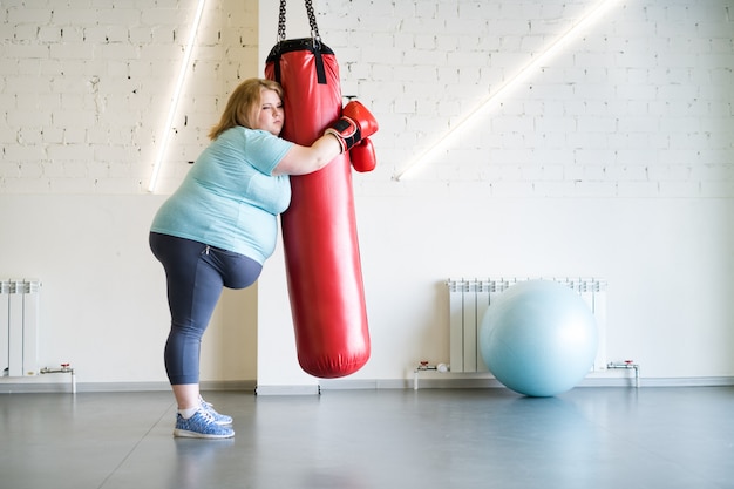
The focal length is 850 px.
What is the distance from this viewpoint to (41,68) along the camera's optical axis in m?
5.37

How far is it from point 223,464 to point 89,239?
2689 mm

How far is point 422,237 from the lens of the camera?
5.48 m

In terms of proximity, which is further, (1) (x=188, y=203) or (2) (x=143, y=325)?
(2) (x=143, y=325)

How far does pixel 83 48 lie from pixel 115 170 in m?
0.80

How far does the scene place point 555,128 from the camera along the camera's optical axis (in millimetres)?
5602

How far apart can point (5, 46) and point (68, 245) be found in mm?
1316

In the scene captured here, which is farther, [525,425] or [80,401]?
[80,401]

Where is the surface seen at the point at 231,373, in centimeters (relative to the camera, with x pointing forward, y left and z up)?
(539, 86, -81)

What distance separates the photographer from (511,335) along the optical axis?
4668 mm

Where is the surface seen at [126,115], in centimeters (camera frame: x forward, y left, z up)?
(543, 153, 82)

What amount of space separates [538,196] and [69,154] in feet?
9.87

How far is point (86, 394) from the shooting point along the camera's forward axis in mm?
5164

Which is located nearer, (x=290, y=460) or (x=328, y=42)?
(x=290, y=460)

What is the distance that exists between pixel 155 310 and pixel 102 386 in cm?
56

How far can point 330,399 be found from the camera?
4926mm

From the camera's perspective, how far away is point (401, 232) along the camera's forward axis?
5.46m

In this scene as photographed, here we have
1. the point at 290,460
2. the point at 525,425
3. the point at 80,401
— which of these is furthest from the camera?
the point at 80,401

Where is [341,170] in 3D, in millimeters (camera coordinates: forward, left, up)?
(3240, 96, 281)

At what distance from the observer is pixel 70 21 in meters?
5.39

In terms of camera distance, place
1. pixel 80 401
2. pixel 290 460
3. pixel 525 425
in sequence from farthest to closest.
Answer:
pixel 80 401 → pixel 525 425 → pixel 290 460

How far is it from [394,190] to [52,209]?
7.05ft

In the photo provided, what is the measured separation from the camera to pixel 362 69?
5480 mm
